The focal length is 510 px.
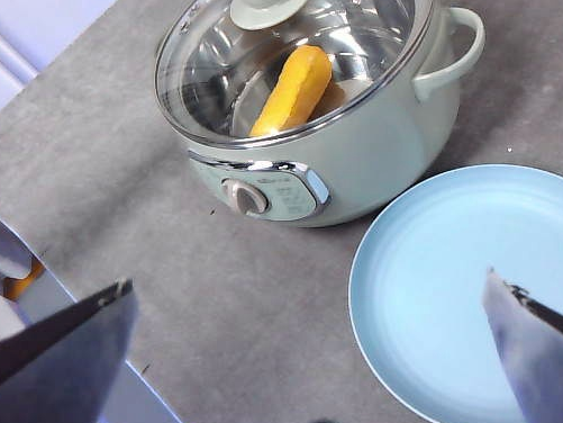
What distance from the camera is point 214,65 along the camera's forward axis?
470 millimetres

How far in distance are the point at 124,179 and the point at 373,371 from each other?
38.0 centimetres

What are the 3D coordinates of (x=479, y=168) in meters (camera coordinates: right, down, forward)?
(0.158, -0.035, 0.396)

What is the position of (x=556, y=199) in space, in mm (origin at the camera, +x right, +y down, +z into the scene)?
(207, -9, 370)

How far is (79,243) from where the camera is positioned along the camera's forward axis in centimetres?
57.3

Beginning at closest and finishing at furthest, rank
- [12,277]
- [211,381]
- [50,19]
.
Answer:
[211,381] → [50,19] → [12,277]

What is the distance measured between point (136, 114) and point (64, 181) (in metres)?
0.120

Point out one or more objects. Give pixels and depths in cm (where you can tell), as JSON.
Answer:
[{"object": "corn", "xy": [280, 91], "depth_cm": 44.7}, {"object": "glass lid", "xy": [294, 27]}]

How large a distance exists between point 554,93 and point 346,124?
222 millimetres

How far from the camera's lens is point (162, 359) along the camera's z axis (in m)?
0.454

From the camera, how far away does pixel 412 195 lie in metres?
0.409

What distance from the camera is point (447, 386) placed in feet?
1.130

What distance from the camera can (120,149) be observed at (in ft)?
2.082

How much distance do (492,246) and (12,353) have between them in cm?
35.4

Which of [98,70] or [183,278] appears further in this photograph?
[98,70]

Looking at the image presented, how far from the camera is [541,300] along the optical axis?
0.347m

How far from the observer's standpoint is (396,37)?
422 mm

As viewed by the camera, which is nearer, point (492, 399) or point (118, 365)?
point (118, 365)
